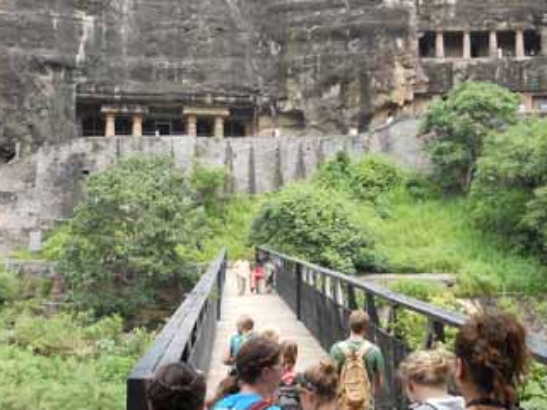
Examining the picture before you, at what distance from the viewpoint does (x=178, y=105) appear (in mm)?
39468

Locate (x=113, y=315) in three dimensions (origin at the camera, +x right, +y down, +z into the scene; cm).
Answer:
(-521, 359, 2621)

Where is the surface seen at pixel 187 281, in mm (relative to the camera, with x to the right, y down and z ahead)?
(-2925, 2570, 27207)

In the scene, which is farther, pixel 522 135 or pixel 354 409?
pixel 522 135

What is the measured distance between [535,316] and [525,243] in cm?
360

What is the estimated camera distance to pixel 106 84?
38.7 metres

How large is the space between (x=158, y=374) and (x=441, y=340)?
2.64 m

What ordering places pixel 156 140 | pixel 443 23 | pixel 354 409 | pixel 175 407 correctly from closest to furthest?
pixel 175 407 < pixel 354 409 < pixel 156 140 < pixel 443 23

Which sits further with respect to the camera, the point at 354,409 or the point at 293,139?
the point at 293,139

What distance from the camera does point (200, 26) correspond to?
40826 millimetres

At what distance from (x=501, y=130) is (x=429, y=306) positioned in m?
27.6

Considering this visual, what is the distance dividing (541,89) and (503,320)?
3814cm

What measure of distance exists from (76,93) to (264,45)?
32.4ft

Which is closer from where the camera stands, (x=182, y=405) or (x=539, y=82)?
(x=182, y=405)

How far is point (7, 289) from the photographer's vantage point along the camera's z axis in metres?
28.3

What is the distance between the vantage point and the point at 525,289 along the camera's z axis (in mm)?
27556

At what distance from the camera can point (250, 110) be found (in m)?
40.7

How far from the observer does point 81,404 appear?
19573mm

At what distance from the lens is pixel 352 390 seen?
193 inches

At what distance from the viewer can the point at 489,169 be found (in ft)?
94.7

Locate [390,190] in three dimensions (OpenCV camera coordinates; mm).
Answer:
(4878, -612, 33353)

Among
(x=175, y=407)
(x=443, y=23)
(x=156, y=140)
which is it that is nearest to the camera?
(x=175, y=407)

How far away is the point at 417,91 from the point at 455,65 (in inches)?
86.2
